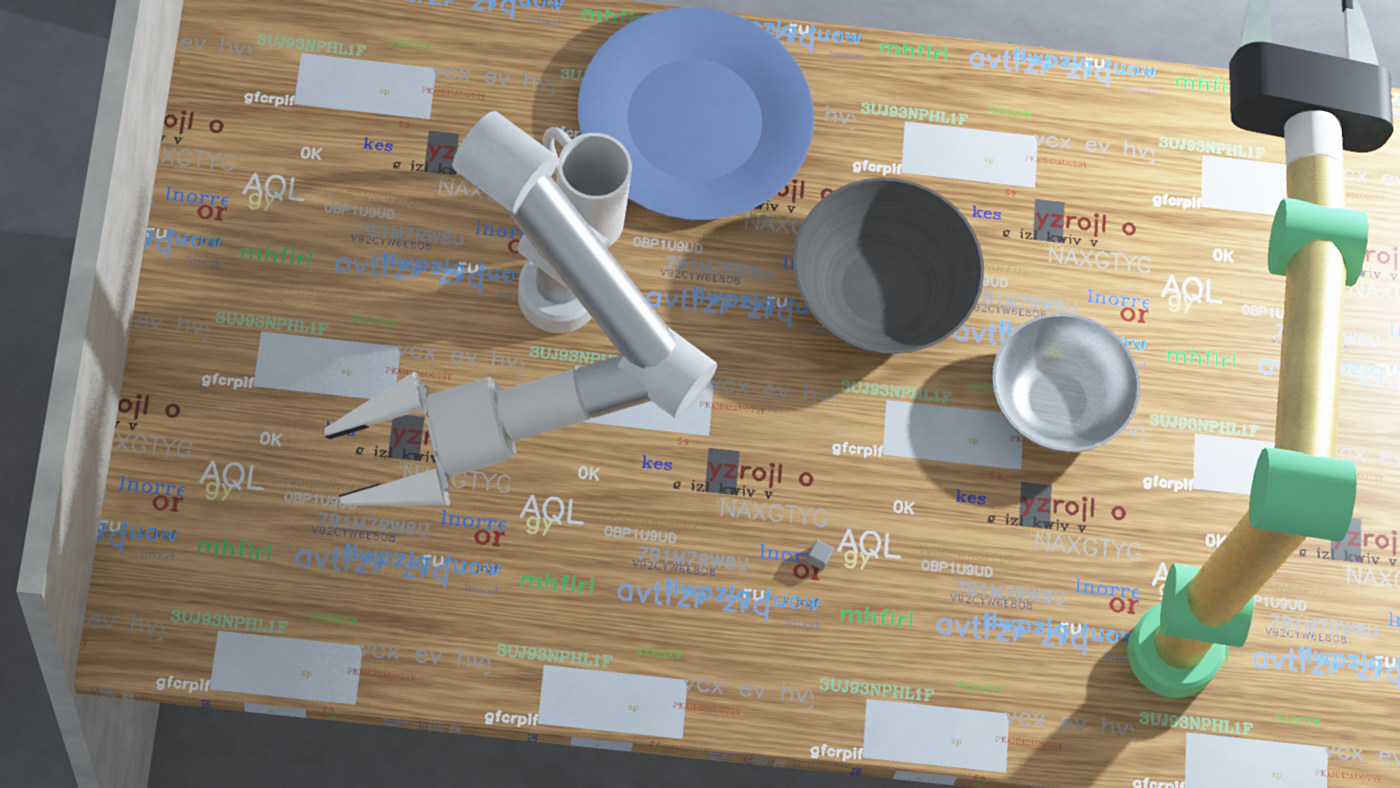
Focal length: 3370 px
The depth of the block @ <819, 554> is 9.8 ft.
In terms of distance to the camera, between the surface at <1339, 19> and the bowl @ <1066, 382> the larger belongs to the surface at <1339, 19>.
The plate @ <700, 111> sits 10.4 ft from the camera.
The camera sees the surface at <676, 341> at a depth of 8.9 ft.
Looking through the camera, the surface at <1124, 406> is about 10.0 ft away.
Straight-line distance, the plate @ <700, 111> to the bowl @ <1066, 382>: 1.4 ft.
For the surface at <1344, 234> versus the surface at <883, 249>, the deeper object is the surface at <883, 249>.
In camera coordinates, the surface at <1265, 412> has a depth of 10.2 ft.
